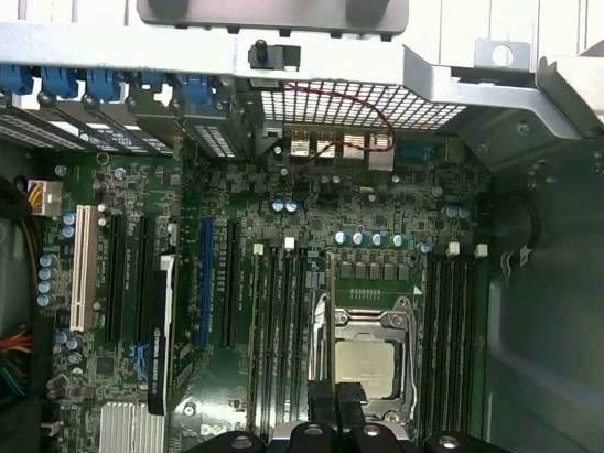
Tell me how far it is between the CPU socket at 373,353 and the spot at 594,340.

14.1cm

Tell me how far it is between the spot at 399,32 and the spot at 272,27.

9.8cm

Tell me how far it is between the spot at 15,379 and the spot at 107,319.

6.3cm

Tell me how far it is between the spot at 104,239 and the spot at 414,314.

22.9cm

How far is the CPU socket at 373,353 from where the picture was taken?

30.6cm

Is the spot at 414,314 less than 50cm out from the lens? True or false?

True

